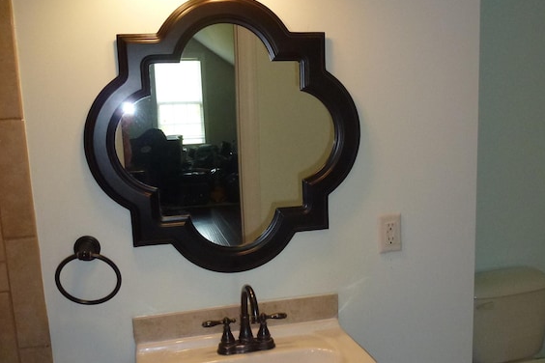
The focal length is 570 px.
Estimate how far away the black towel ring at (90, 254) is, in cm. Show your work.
Endpoints: (87, 235), (87, 306)
Actual size ≈ 18.7 cm
Size in the image = 306 − 235 = 71 px
Depth = focal length × actual size ÷ size in the image = 570 × 18.7 ÷ 71 = 150.1 cm
